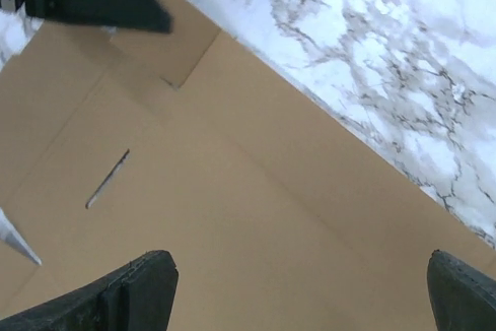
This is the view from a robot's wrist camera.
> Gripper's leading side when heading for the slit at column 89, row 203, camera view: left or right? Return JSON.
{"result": "left"}
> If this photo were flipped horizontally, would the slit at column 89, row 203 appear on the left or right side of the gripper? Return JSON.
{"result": "right"}
